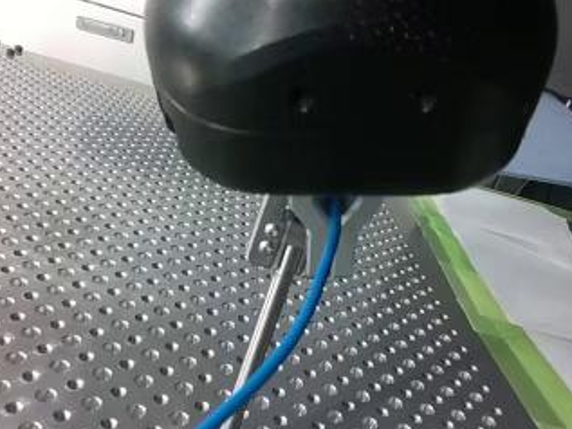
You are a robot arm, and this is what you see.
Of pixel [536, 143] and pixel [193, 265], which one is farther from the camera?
pixel [536, 143]

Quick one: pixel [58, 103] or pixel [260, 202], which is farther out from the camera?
pixel [58, 103]

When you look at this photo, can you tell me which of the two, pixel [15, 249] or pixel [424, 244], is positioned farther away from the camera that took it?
pixel [424, 244]

